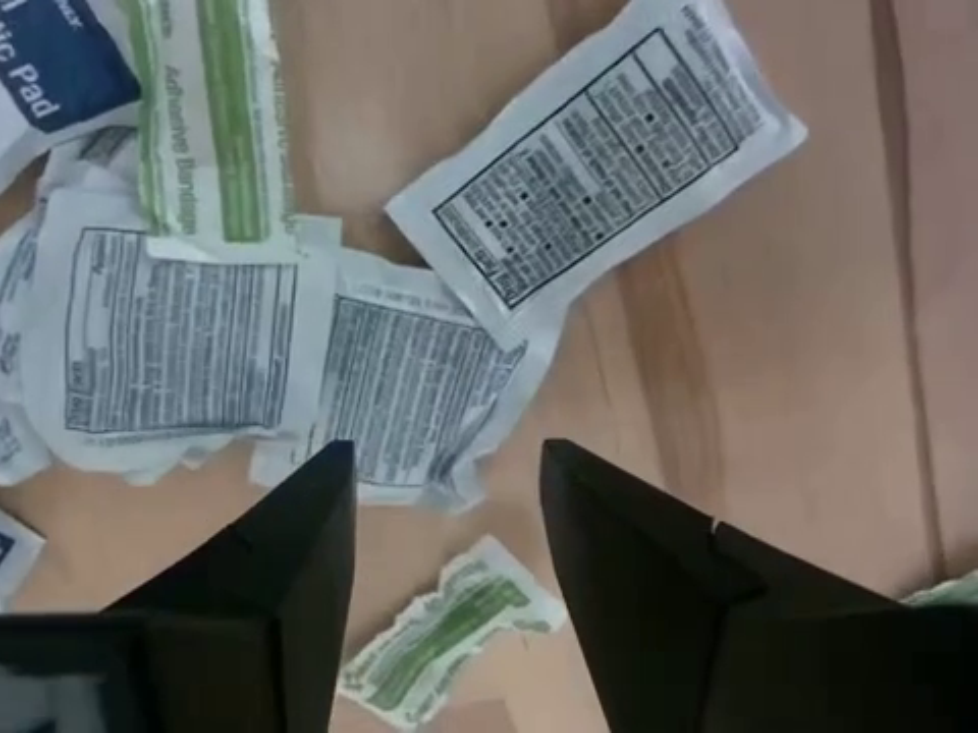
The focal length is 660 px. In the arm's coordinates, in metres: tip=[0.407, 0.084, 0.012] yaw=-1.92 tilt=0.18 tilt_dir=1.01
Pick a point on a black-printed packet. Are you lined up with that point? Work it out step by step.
Black-printed packet: pixel (404, 387)
Spot straight below the gripper: (467, 436)
Error right in the image ≈ -0.012 m
Error up in the image ≈ 0.009 m
Image right, in the arm's axes = (cos(yaw), sin(yaw)) = (cos(-1.92), sin(-1.92)) = (-0.342, -0.940)
Image up, in the arm's axes = (-sin(yaw), cos(yaw)) = (0.940, -0.342)
Move = error right × image right + error up × image up = -0.012 × (-0.342, -0.940) + 0.009 × (0.940, -0.342) = (0.013, 0.008) m
Goal = tip + move = (0.407, 0.084) + (0.013, 0.008) = (0.420, 0.092) m
Length of the move = √(0.013² + 0.008²) = 0.015 m
Lined up (within 0.02 m)? 0.015 < 0.02, so yes
